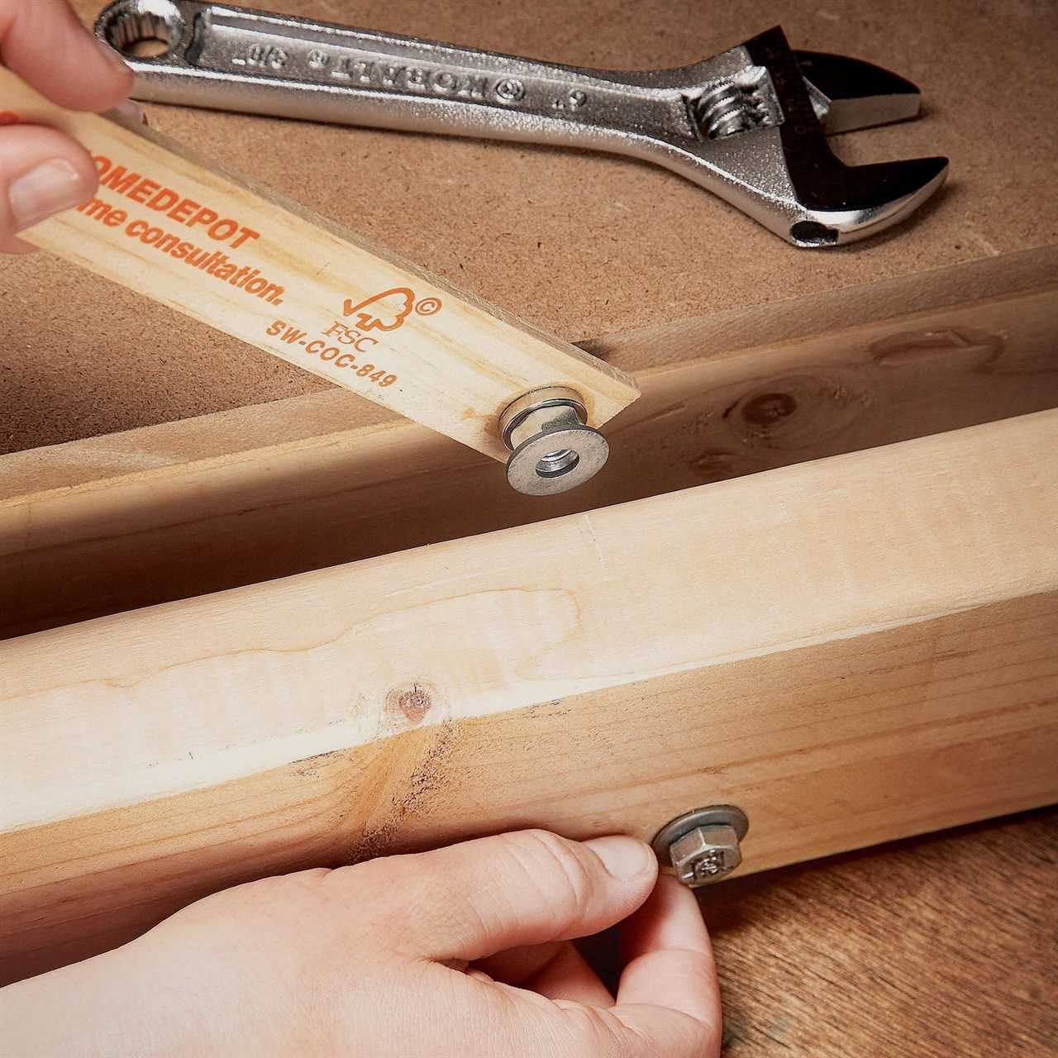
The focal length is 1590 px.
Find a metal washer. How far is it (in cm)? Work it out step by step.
Position in the image: (552, 445)
Endpoints: (507, 478), (607, 443)
Size in the image = √((607 − 507)² + (478 − 443)²) = 106 px
True size ≈ 1.9 cm
Depth = focal length × true size ÷ size in the image = 1590 × 1.9 ÷ 106 = 28.5 cm
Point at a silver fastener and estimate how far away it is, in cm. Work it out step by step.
Position in the image: (550, 442)
Endpoints: (536, 389), (565, 491)
Size in the image = √((565 − 536)² + (491 − 389)²) = 106 px
True size ≈ 1.9 cm
Depth = focal length × true size ÷ size in the image = 1590 × 1.9 ÷ 106 = 28.5 cm
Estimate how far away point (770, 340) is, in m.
0.328
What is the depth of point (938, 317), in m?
0.335
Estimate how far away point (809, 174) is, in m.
0.332
